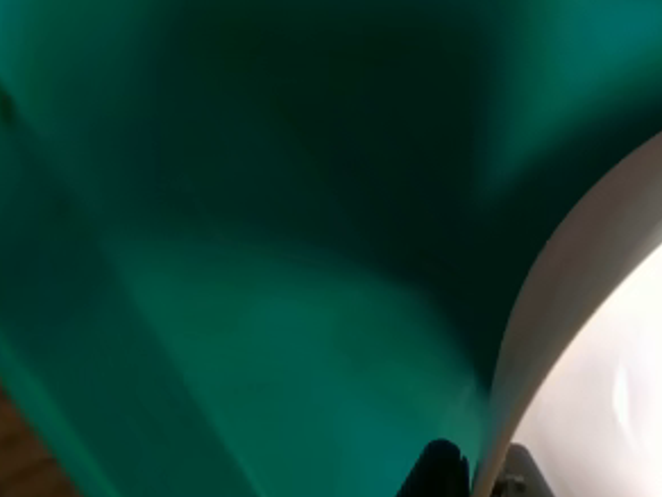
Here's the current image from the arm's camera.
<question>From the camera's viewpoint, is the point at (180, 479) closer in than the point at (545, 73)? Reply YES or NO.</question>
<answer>NO</answer>
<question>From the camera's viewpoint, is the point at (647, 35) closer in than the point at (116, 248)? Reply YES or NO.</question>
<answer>YES</answer>
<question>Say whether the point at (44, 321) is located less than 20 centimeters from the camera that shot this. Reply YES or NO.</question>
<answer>YES</answer>
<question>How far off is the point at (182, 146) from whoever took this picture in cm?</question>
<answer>11.3</answer>
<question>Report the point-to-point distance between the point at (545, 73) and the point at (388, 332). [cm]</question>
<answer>4.8</answer>
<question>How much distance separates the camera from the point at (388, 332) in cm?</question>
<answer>12.1</answer>
